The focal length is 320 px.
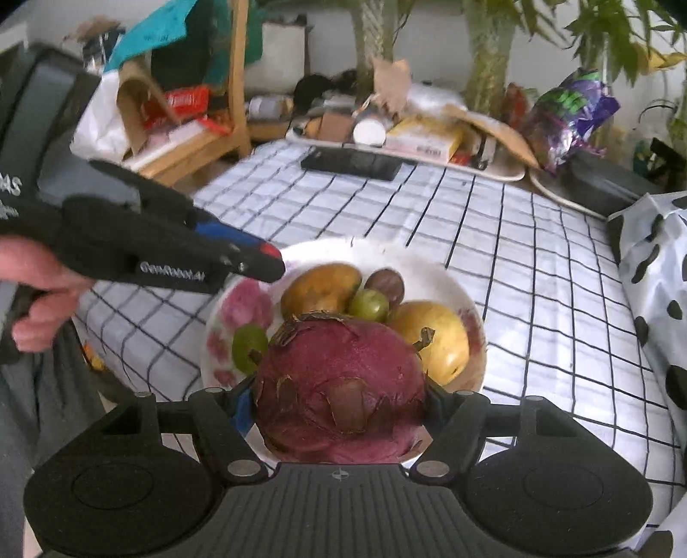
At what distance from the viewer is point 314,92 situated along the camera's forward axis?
84.2 centimetres

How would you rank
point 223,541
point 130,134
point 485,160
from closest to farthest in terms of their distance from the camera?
point 223,541, point 485,160, point 130,134

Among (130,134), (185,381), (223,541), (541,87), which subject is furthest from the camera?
(541,87)

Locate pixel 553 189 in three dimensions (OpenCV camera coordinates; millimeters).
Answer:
(329, -169, 397)

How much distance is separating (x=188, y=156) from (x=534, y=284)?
2.693 feet

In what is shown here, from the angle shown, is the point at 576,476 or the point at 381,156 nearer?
the point at 576,476

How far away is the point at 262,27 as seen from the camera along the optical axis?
74.3 cm

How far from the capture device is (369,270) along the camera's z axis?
0.28 metres

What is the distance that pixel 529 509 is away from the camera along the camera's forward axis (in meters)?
0.04

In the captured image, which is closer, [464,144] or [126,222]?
[126,222]

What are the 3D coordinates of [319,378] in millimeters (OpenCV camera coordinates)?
(-6, 24, 96)

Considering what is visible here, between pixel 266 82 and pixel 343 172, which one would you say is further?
pixel 266 82

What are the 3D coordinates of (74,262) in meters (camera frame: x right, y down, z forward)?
(-0.108, -0.015, 0.097)

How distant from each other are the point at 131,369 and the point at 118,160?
0.73 meters

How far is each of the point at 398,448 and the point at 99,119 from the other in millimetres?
959

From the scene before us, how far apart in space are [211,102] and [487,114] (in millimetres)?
757

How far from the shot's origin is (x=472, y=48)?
41.8 cm

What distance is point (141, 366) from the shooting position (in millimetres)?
240

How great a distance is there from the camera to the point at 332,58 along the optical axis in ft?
3.09

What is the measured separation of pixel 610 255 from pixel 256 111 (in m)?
1.01

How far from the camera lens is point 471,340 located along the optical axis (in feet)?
0.71

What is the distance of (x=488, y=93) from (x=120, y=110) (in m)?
0.80

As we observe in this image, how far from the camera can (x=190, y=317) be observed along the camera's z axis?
275 millimetres
